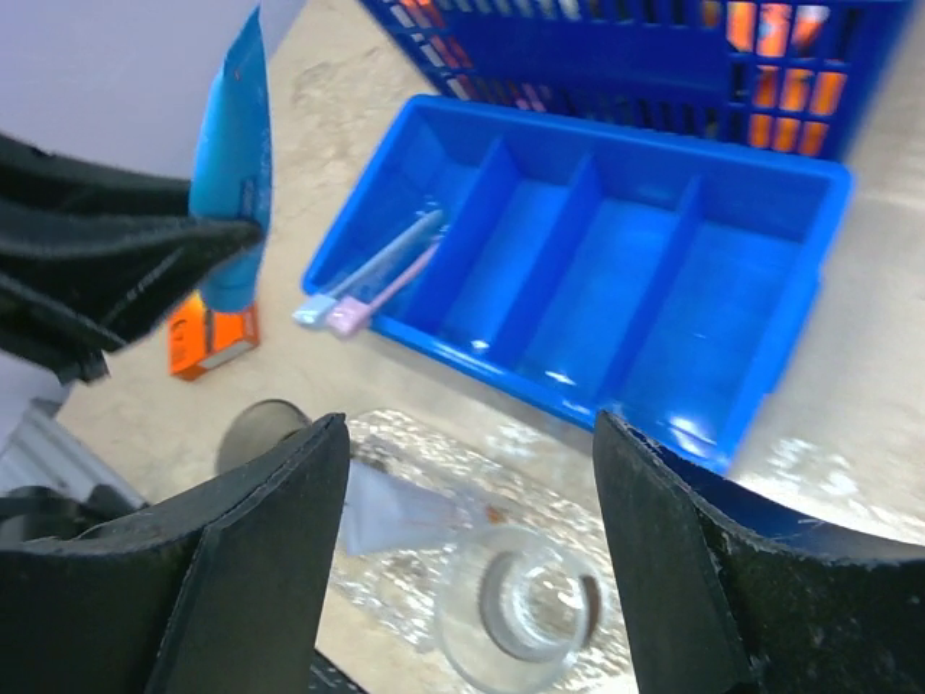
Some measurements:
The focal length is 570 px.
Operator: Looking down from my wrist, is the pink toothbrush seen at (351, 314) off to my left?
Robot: Yes
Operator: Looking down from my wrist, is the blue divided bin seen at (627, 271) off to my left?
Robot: No
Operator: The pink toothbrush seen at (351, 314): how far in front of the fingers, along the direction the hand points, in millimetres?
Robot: Approximately 198 millimetres.
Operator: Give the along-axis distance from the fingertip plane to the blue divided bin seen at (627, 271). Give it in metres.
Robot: 0.251 metres along the approach axis.
